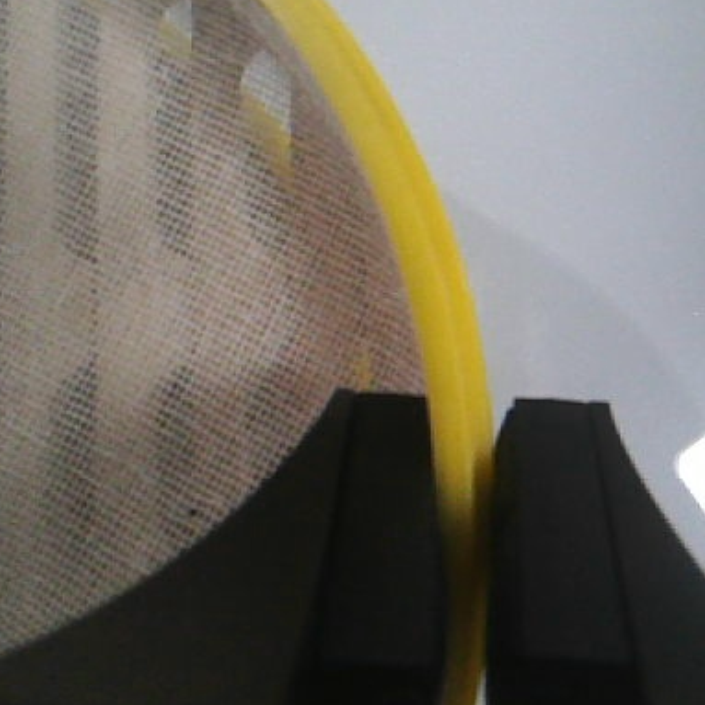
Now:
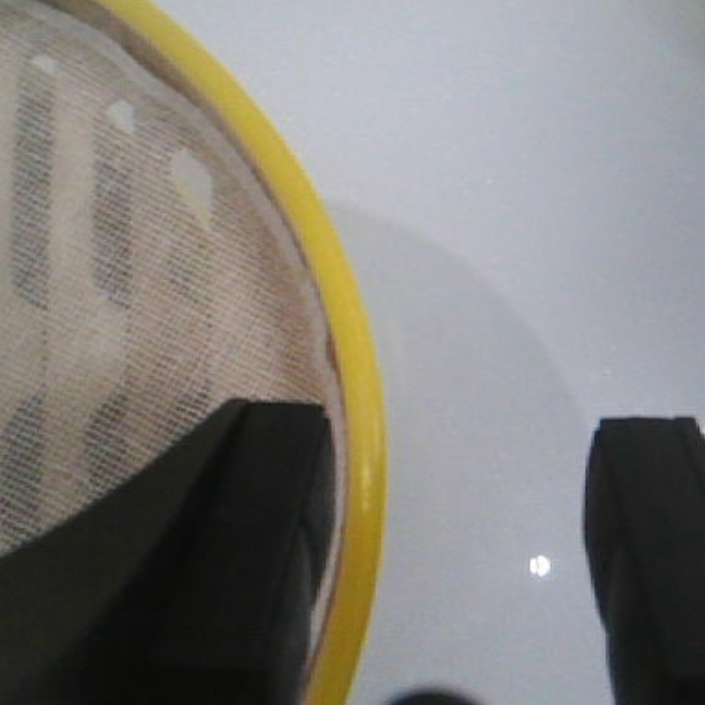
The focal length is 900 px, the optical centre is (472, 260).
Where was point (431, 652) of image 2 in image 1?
hidden
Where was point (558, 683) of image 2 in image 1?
hidden
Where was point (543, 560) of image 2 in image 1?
hidden
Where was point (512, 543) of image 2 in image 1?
hidden
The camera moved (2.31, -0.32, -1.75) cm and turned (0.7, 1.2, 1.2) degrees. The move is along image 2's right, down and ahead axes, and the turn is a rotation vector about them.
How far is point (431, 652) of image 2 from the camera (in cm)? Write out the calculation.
Same point in image 1: hidden, so can't triangulate
Depth by eye ≈ 25.4 cm
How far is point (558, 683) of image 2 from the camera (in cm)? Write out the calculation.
Same point in image 1: hidden, so can't triangulate
Depth by eye ≈ 25.5 cm
